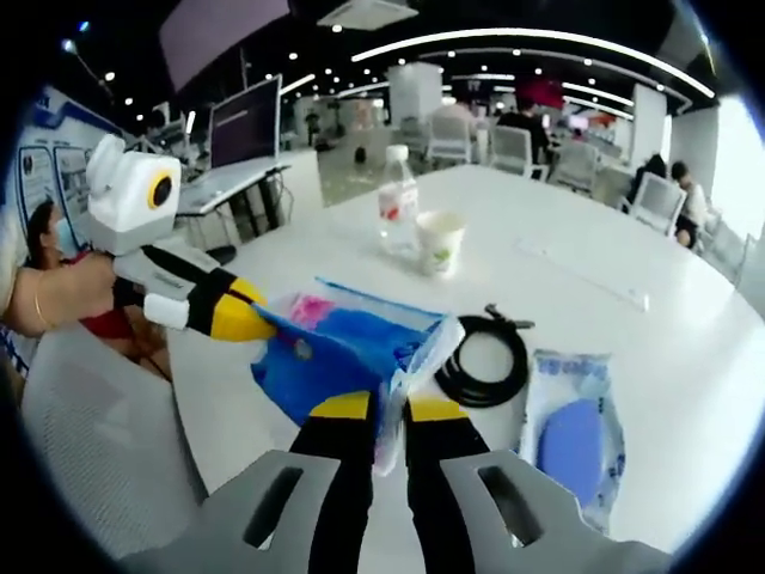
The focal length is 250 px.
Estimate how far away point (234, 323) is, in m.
0.14
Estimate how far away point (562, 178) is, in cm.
214.2
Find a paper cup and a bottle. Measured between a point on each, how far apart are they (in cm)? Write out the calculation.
Paper cup: at (445, 251), depth ~ 33.1 cm
Bottle: at (397, 194), depth ~ 35.6 cm
Difference in the image plane ~ 10.8 cm
Depth difference = 35.6 - 33.1 = 2.5 cm
Distance = sqrt(difference in the image plane**2 + depth difference**2) = sqrt(10.8**2 + 2.5**2) = 11.1 cm
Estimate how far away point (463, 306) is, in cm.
31.2
